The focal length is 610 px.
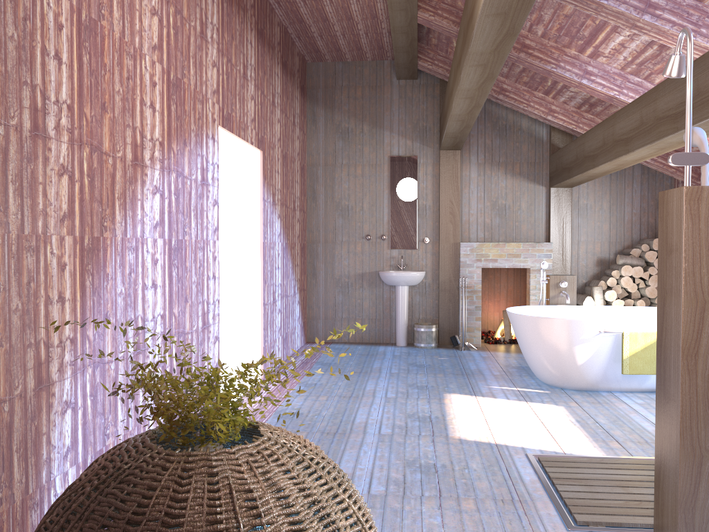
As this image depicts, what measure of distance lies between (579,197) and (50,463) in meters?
6.78

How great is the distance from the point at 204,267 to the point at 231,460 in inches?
116

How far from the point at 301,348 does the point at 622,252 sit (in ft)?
13.6

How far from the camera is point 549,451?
3.74m

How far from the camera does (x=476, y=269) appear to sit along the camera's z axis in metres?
7.62

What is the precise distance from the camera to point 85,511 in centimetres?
137

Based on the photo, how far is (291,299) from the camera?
7.08 m

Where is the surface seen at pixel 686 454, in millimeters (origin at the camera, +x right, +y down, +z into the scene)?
(1291, 733, 2387)

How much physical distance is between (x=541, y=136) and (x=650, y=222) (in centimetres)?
171

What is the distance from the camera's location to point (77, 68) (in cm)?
268

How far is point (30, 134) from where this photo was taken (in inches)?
93.0

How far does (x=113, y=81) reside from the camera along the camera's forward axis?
3.00m

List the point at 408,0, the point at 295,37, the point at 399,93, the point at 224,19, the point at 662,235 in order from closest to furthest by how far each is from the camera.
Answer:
the point at 662,235 < the point at 224,19 < the point at 408,0 < the point at 295,37 < the point at 399,93

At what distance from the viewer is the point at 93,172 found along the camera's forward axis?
282 cm

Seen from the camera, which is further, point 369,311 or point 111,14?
point 369,311

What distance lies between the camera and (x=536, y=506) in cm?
295

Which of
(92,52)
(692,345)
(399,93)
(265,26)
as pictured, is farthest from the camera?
(399,93)

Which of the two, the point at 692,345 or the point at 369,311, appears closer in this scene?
the point at 692,345

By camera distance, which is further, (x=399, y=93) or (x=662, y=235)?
(x=399, y=93)

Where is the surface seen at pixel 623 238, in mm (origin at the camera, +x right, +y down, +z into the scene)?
(3351, -341, 7650)

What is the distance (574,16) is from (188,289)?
3.62 meters

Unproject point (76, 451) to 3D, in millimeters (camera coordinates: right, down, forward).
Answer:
(-1217, 814, 2689)

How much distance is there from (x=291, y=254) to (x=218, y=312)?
2.57m
